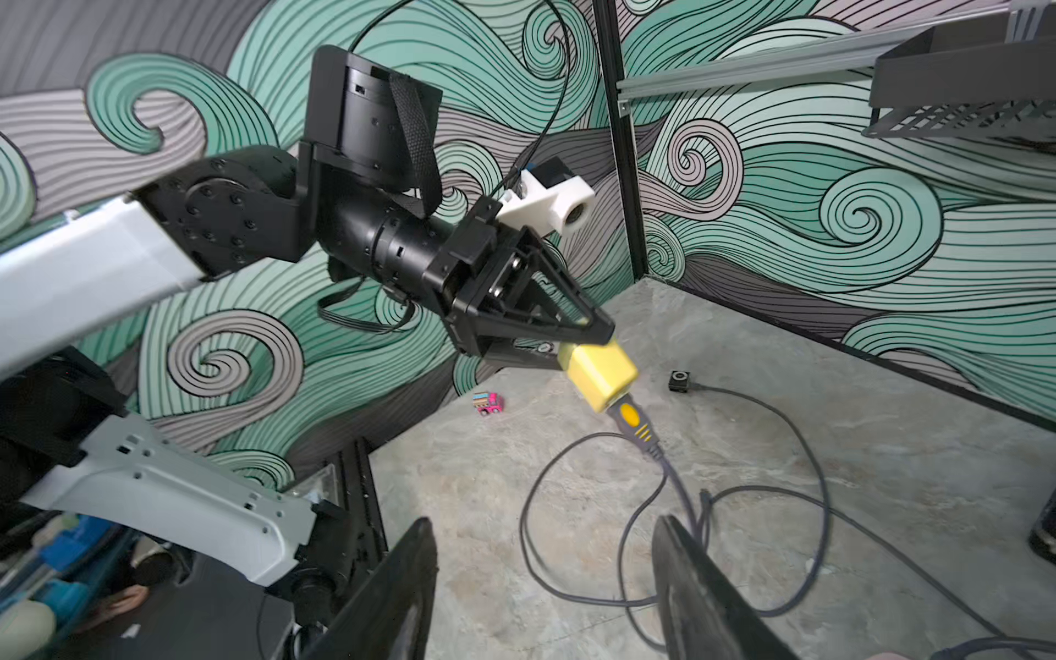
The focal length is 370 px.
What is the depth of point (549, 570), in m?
0.444
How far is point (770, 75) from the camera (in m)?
0.508
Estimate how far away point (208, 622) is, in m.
0.491
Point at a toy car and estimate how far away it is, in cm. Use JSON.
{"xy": [485, 400], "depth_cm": 68.8}
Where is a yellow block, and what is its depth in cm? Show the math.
Location: (599, 367)
Opposite edges: (581, 344), (620, 395)
Span in pixels = sqrt((620 - 581)^2 + (395 - 344)^2) = 64 px
Actual span ≈ 3.5 cm
Depth = focal length * actual span / span in pixels = 370 * 3.5 / 64 = 20.2 cm
